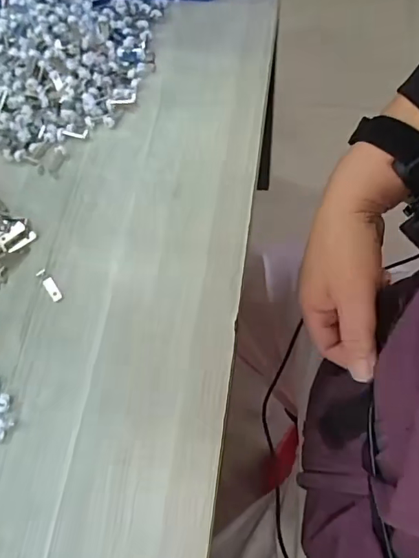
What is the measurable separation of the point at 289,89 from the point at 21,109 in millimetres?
1614

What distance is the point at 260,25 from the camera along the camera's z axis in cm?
38.6

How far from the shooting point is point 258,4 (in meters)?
0.398

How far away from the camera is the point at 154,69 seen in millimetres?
373

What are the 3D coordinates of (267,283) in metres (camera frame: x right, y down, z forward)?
(0.066, 0.006, 0.512)

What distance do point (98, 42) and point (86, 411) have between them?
29.8 cm

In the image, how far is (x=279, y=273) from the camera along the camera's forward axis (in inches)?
20.29

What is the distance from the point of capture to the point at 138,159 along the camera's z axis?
340 mm

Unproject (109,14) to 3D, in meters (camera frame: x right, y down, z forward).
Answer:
(-0.086, -0.228, 0.385)

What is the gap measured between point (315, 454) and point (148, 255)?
19.2cm

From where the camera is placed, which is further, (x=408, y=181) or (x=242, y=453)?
(x=242, y=453)

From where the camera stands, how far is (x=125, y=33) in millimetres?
384

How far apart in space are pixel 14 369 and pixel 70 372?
0.132ft

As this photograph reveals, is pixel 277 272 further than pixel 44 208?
Yes

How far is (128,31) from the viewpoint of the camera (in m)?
0.386

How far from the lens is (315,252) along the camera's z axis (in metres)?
0.319

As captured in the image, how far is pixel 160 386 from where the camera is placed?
0.875 feet

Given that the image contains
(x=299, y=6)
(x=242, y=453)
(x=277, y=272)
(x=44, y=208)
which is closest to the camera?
(x=44, y=208)

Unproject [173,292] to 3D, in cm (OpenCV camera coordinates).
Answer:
(-2.3, 0.9, 28.9)

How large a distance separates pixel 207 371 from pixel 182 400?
0.073 ft

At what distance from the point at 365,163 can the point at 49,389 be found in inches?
9.79

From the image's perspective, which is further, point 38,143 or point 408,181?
point 38,143

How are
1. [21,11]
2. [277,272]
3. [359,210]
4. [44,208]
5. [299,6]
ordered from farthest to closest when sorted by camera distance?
[299,6] → [277,272] → [21,11] → [44,208] → [359,210]
